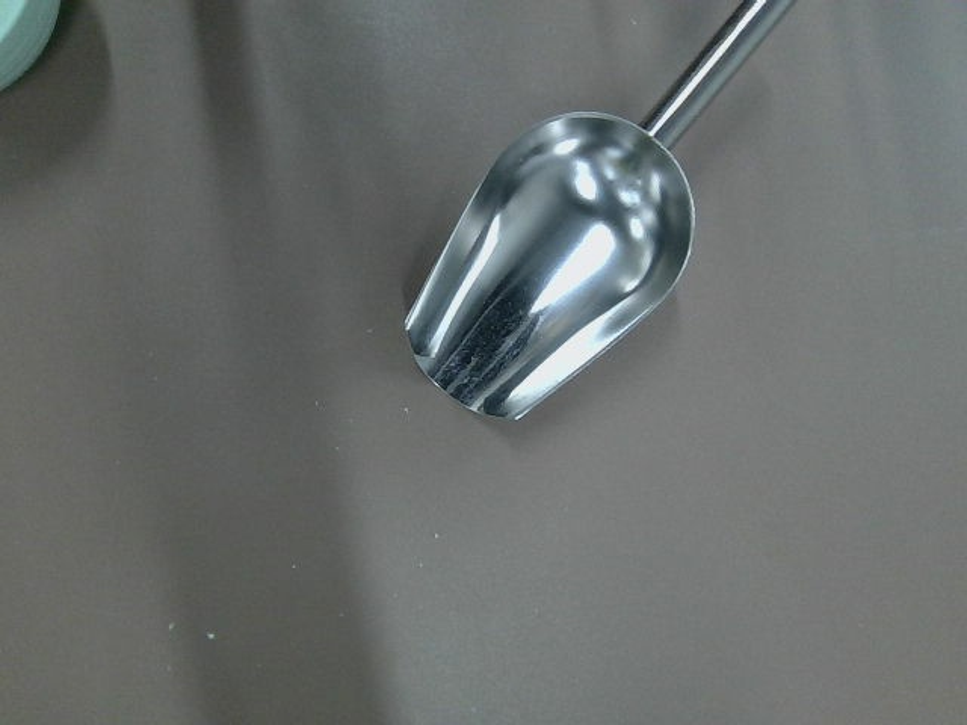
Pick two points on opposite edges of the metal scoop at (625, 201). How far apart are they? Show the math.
Physical size ≈ 9.0 cm
Opposite edges: (528, 135), (691, 246)
Size in the image = √((691 − 528)² + (246 − 135)²) = 197 px
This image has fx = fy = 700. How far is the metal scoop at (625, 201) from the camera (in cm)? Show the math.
Depth = focal length × physical size / size in the image = 700 × 9.0 / 197 = 32.0 cm
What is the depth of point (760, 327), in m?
0.351
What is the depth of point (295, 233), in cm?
34.0
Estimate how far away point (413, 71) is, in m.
0.346
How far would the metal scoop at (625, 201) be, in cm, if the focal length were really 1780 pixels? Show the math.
Depth = focal length × physical size / size in the image = 1780 × 9.0 / 197 = 81.3 cm
